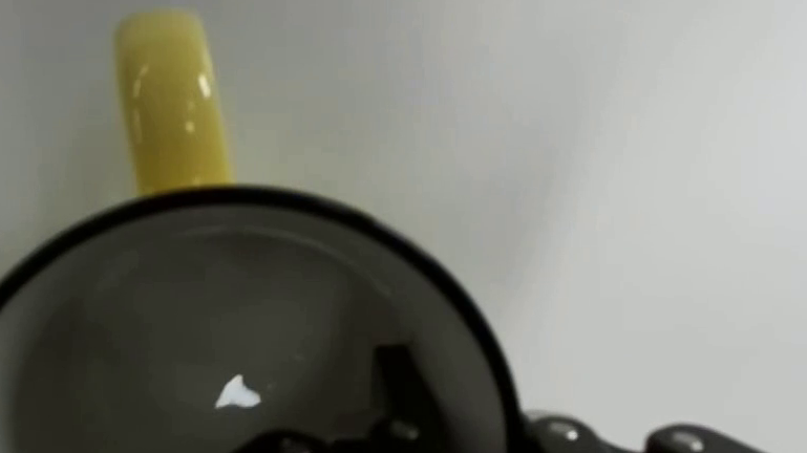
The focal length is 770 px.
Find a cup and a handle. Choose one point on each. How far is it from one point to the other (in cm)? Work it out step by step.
Cup: pixel (183, 328), depth ≈ 18.4 cm
Handle: pixel (164, 63), depth ≈ 17.5 cm
Gap in the image plane ≈ 6.1 cm
Depth gap = 18.4 − 17.5 = 0.9 cm
Straight-line distance = √(gap in the image plane² + depth gap²) = √(6.1² + 0.9²) = 6.2 cm
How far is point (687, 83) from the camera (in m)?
0.201
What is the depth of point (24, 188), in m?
0.188
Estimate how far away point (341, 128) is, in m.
0.193
